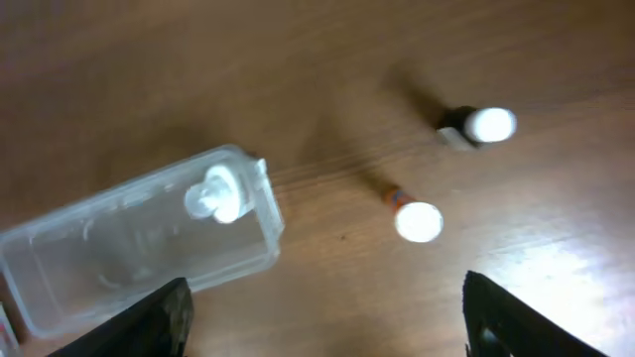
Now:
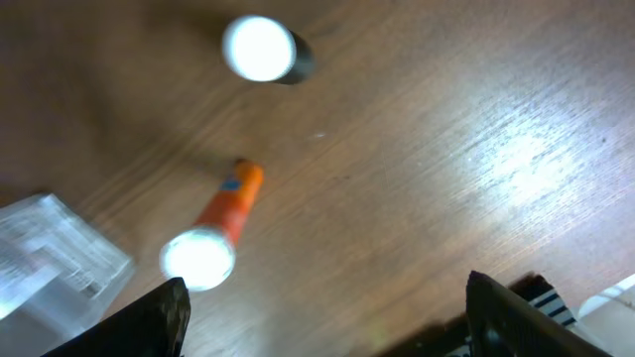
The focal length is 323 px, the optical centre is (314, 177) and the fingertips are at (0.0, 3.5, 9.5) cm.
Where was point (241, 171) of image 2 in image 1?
[394, 194]
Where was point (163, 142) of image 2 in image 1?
[352, 155]
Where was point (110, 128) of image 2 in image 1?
[325, 135]
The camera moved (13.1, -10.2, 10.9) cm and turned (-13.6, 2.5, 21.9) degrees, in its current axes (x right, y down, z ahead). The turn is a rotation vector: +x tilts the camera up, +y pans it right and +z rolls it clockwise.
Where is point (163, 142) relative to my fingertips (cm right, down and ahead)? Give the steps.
Same point in image 1: (352, 155)
Lens distortion: small
With the camera's turn undone = (352, 155) rotated by (13.6, -2.5, -21.9) degrees = (313, 67)
Shift in x = 313 - 163 = 150 px
Pixels from centre = 313 - 314 = -1 px
Depth = (focal length · move right - pixels from centre · move ahead) / shift = (323 · 13.1 - (-1) · 10.9) / 150 = (4231.3 - (-10.9)) / 150 = 4242.2 / 150 = 28.3 cm
Right of the camera ≈ -13.4 cm
Down from the camera ≈ -3.1 cm
Offset = (right, down, depth) - fingertips = (-13.4, -3.1, 28.3) - (0.0, 3.5, 9.5) = (-13.4, -6.6, 18.8) cm
Would the fingertips close on that exact spot? no
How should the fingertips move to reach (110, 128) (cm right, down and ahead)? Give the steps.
Same point in image 1: (325, 135)
Lens distortion: small
With the camera's turn undone = (325, 135) rotated by (13.6, -2.5, -21.9) degrees = (279, 56)
Shift in x = 279 - 110 = 169 px
Pixels from centre = 279 - 314 = -35 px
Depth = (focal length · move right - pixels from centre · move ahead) / shift = (323 · 13.1 - (-35) · 10.9) / 169 = (4231.3 - (-381.5)) / 169 = 4612.8 / 169 = 27.3 cm
Right of the camera ≈ -17.4 cm
Down from the camera ≈ -4.2 cm
Offset = (right, down, depth) - fingertips = (-17.4, -4.2, 27.3) - (0.0, 3.5, 9.5) = (-17.4, -7.7, 17.8) cm
Would the fingertips close on that exact spot? no
